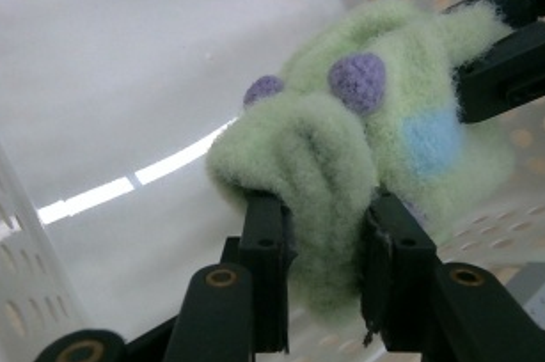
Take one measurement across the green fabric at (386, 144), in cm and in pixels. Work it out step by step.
Actual size ≈ 6.4 cm
Opposite edges: (304, 47), (451, 221)
Size in the image = √((451 − 304)² + (221 − 47)²) = 228 px
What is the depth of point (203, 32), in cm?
19.1
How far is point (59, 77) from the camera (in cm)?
16.0
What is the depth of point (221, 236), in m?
0.17
